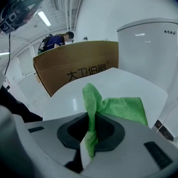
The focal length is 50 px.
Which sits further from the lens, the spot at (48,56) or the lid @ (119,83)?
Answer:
The spot at (48,56)
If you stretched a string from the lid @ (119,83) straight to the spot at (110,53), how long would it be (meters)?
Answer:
Around 0.34 meters
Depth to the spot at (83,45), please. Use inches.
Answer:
Around 12 inches
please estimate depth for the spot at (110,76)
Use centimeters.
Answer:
Around 27 centimeters
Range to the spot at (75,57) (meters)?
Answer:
Around 0.34 meters
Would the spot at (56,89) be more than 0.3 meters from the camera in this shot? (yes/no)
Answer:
Yes
